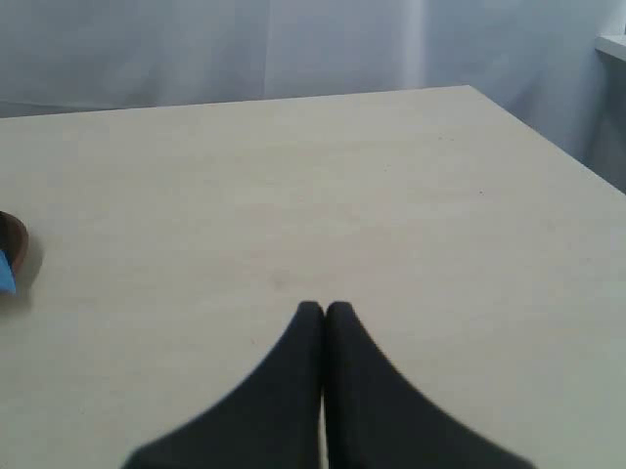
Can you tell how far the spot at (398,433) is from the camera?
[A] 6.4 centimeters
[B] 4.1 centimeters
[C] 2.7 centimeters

A

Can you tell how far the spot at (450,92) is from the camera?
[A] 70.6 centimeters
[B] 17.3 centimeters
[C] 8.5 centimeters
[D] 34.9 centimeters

A

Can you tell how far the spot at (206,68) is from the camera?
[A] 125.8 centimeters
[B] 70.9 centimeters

B

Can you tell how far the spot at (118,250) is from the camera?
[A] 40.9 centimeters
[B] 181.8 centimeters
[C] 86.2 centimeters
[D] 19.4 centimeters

A

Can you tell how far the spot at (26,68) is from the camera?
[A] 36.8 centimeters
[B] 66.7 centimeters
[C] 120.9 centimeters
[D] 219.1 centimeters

B

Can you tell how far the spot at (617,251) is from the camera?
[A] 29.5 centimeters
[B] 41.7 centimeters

B

